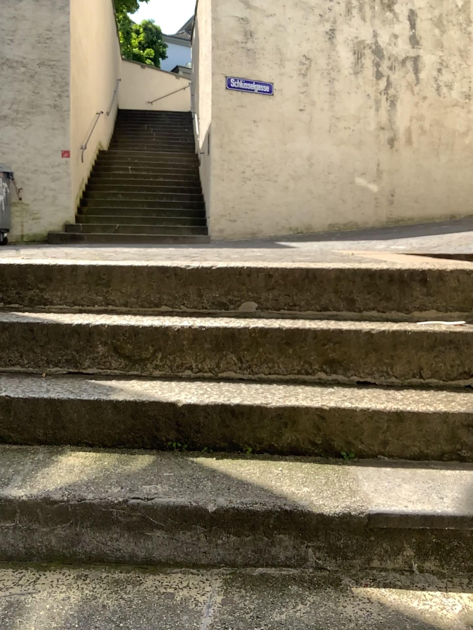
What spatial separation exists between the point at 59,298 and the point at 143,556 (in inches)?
43.7

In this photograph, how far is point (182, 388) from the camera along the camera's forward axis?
1.59 meters

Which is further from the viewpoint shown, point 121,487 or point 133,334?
point 133,334

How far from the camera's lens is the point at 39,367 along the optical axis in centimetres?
177

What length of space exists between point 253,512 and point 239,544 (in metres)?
0.09

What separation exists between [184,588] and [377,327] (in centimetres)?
97

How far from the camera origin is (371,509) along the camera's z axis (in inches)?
46.7

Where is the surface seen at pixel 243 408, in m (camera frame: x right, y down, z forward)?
(0.02, 0.27, 1.47)

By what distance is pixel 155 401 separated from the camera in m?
1.49

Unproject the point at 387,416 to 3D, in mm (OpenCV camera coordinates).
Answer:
(408, 281, 1447)

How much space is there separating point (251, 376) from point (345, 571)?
0.68 metres

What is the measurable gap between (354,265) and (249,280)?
1.28ft

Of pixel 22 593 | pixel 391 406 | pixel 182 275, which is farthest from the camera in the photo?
pixel 182 275

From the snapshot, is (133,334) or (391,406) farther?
(133,334)

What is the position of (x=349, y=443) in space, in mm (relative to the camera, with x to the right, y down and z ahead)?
(309, 358, 1457)

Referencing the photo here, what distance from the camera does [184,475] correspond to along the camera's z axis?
4.37ft

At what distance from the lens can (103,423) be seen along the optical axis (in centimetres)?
150

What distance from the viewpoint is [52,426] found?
59.7 inches

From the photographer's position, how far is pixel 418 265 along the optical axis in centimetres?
190

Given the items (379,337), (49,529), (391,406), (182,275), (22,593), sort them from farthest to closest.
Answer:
(182,275) → (379,337) → (391,406) → (49,529) → (22,593)

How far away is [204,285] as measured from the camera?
6.50ft

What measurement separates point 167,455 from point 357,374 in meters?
0.66

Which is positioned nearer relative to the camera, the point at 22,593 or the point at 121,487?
the point at 22,593
